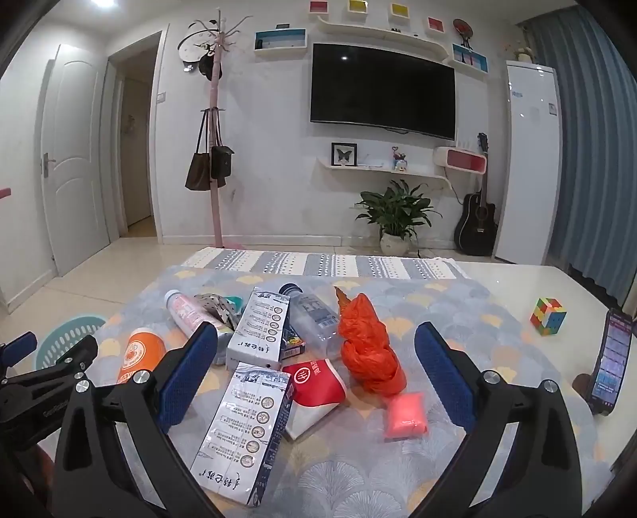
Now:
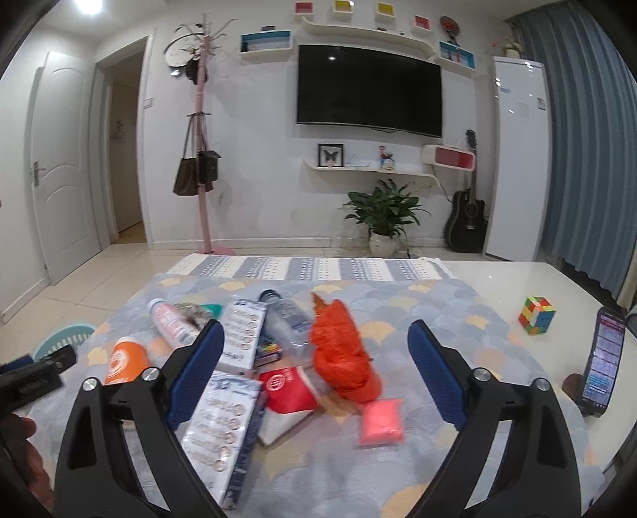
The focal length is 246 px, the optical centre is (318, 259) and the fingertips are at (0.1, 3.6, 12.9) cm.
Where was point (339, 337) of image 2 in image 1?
[369, 329]
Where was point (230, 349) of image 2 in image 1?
[255, 341]
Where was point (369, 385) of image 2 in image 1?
[396, 377]
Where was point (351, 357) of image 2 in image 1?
[380, 349]
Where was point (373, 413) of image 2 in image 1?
[398, 406]
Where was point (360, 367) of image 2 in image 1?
[389, 359]
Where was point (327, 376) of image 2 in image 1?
[357, 368]
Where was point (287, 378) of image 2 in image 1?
[313, 371]
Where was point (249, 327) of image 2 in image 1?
[273, 319]
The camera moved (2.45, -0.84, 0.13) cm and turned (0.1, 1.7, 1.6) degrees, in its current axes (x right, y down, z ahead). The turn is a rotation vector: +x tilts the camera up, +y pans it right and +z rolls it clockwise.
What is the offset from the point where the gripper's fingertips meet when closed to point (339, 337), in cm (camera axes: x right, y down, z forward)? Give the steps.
Same point in image 1: (369, 329)
Lens distortion: too large to triangulate
Estimated depth ≈ 23.8 cm
Right of the camera ≈ 2.1 cm
Down from the camera ≈ 7.9 cm
From the fingertips = (right, down, depth) - fingertips = (2.1, 7.9, 23.8) - (0.1, 3.6, 12.9) = (2.0, 4.3, 10.9) cm
Between the fingers? no
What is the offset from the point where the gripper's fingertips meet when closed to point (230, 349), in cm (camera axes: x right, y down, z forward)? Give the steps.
Same point in image 1: (255, 341)
Lens distortion: too large to triangulate
Estimated depth ≈ 24.6 cm
Right of the camera ≈ -9.7 cm
Down from the camera ≈ 9.9 cm
From the fingertips = (right, down, depth) - fingertips = (-9.7, 9.9, 24.6) - (0.1, 3.6, 12.9) = (-9.8, 6.3, 11.7) cm
Between the fingers? no
